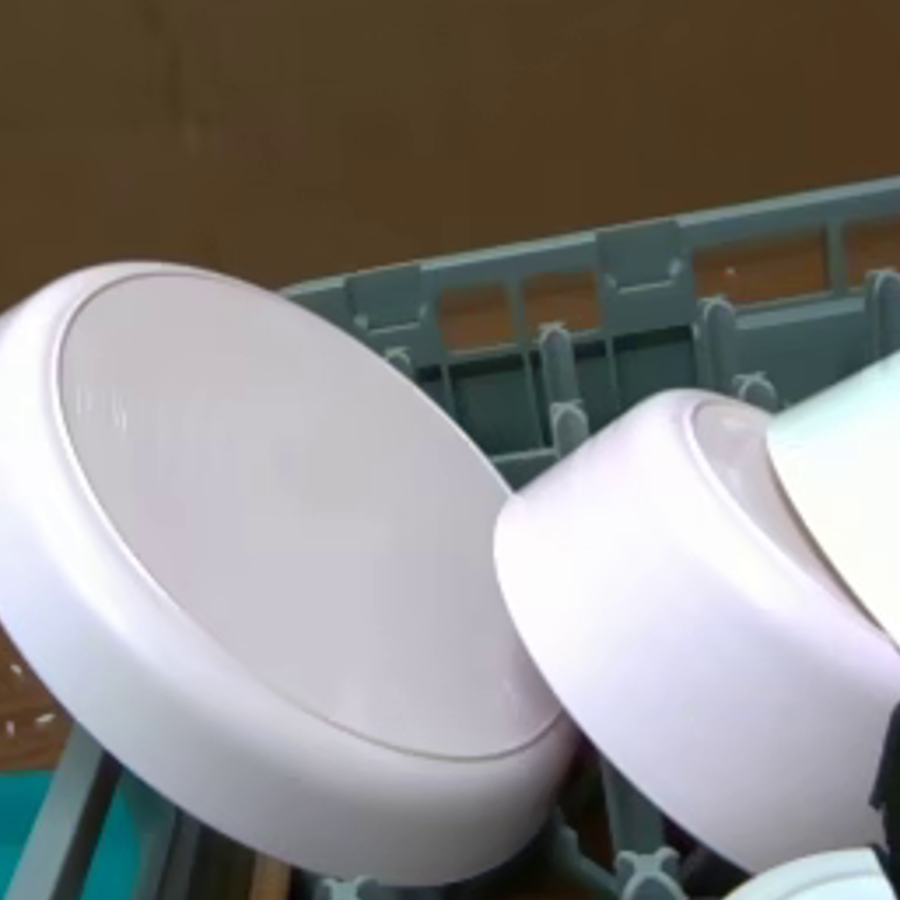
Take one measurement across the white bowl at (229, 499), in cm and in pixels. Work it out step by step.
Actual size ≈ 16.6 cm
Opposite edges: (9, 315), (529, 835)
Size in pixels = √((529 - 9)² + (835 - 315)²) = 735 px
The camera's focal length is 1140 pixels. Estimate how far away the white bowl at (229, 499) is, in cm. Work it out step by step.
Distance from the camera = focal length × actual size / size in pixels = 1140 × 16.6 / 735 = 25.7 cm
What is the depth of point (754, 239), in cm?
41.4
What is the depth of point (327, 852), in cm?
21.9
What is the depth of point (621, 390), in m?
0.442
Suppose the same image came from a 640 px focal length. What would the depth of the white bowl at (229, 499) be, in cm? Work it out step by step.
Distance from the camera = focal length × actual size / size in pixels = 640 × 16.6 / 735 = 14.5 cm
